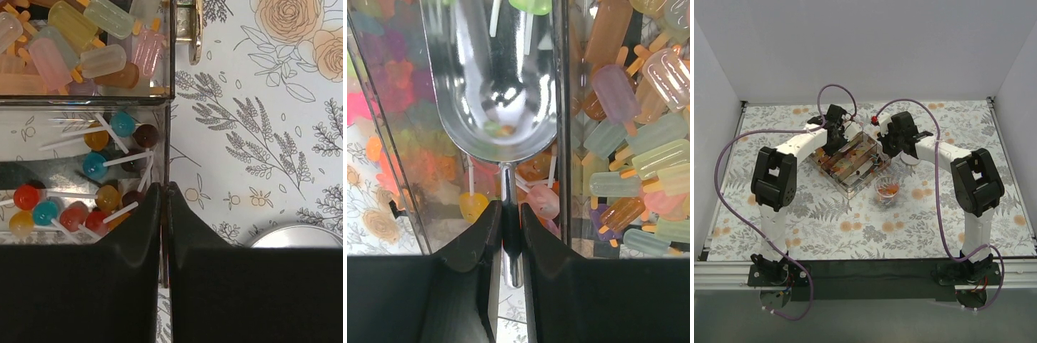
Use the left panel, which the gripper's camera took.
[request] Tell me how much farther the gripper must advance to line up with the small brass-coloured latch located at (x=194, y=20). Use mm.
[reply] 74 mm in the pointing direction.
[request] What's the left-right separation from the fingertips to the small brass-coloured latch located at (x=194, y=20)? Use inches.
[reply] My estimate is 0.6 in right.
